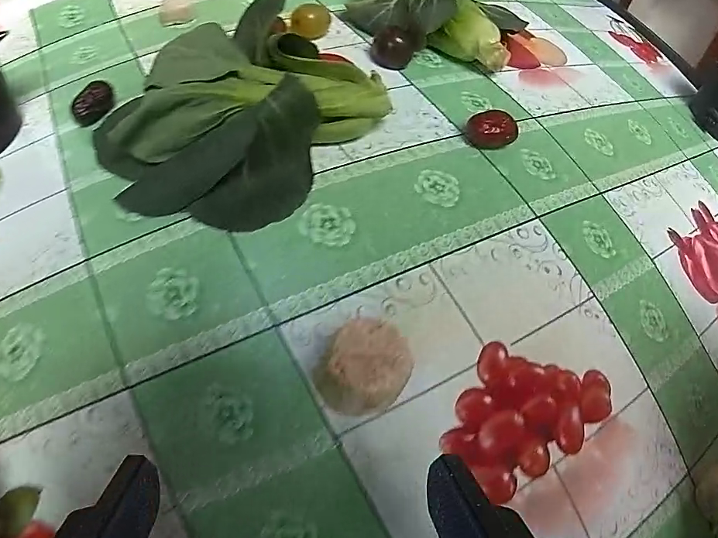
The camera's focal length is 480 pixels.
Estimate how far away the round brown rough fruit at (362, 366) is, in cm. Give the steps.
Physical size ≈ 2.7 cm
Opposite edges: (327, 350), (404, 386)
Size in pixels = √((404 − 327)² + (386 − 350)²) = 85 px
Distance from the camera = focal length × physical size / size in pixels = 480 × 2.7 / 85 = 15.2 cm
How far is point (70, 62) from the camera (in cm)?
24.7
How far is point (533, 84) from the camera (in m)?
0.252
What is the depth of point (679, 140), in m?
0.250
